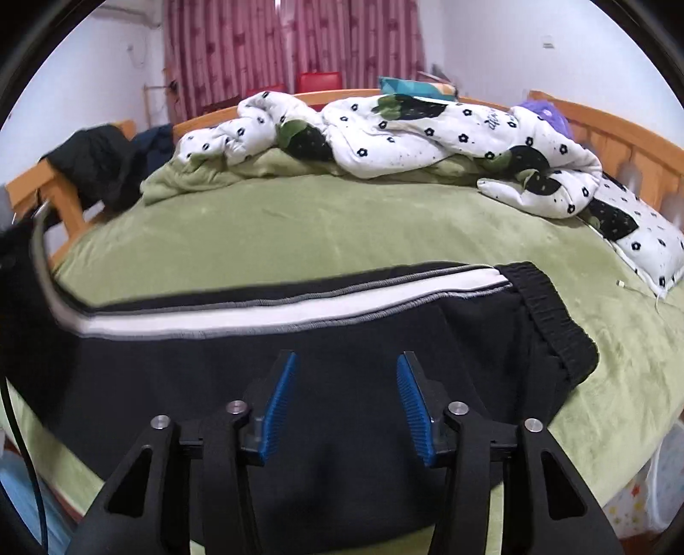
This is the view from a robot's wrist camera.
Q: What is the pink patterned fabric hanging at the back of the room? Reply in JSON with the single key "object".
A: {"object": "curtains"}
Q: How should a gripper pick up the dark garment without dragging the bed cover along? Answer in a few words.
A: Pinch only the garment's fabric, then lift.
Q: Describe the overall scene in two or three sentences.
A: A bed with a wooden frame and a green cover fills most of the view, with a black garment bearing a white stripe laid across the front. Rumpled bedding lies toward the back of the bed, and there are white walls and patterned curtains behind it. Two black gripper fingers with blue pads reach in from the bottom of the picture.
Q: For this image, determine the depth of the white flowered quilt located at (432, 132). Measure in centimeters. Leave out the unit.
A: 55.5
